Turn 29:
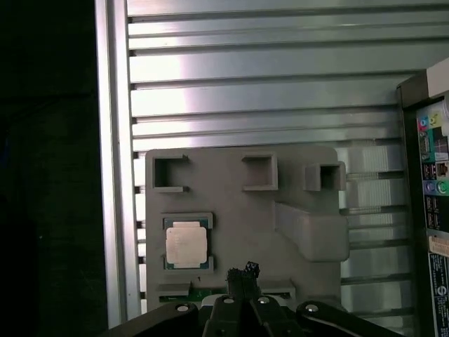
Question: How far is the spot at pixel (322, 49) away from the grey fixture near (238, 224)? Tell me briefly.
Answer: 0.227 m

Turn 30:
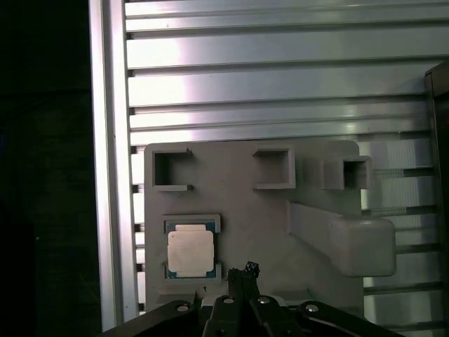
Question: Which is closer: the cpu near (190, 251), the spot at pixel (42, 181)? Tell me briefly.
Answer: The closer one is the cpu near (190, 251).

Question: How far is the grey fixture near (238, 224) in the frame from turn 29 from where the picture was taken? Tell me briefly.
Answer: That's 0.312 m.

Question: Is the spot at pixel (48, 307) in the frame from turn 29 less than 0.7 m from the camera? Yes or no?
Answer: no

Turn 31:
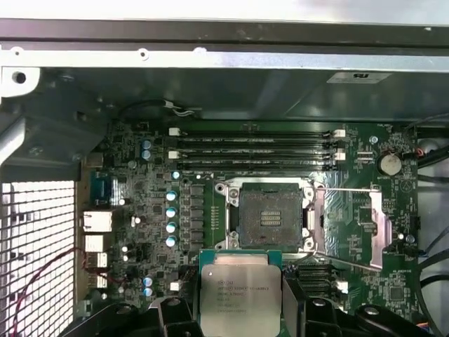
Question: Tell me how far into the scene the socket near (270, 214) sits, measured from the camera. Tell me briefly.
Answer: Its depth is about 0.259 m.

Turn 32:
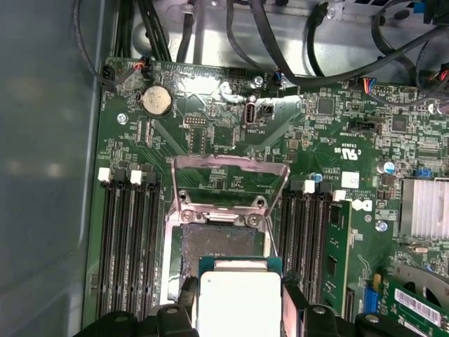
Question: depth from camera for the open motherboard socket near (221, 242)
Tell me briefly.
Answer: The depth is 0.197 m.

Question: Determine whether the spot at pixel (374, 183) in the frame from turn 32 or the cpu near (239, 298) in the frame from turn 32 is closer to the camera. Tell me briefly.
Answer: The cpu near (239, 298) in the frame from turn 32.

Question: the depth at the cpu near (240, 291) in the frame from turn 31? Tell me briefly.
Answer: About 0.146 m from the camera.

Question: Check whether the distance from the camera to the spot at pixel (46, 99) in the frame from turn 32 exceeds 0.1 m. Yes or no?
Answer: yes

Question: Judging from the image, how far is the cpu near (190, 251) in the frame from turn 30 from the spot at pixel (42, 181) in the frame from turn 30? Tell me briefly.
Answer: roughly 1.094 m

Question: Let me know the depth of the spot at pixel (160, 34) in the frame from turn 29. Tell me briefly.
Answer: Approximately 0.325 m.

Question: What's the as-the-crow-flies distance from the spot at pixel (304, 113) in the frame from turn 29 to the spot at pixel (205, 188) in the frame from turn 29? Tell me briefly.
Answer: Looks like 0.144 m.

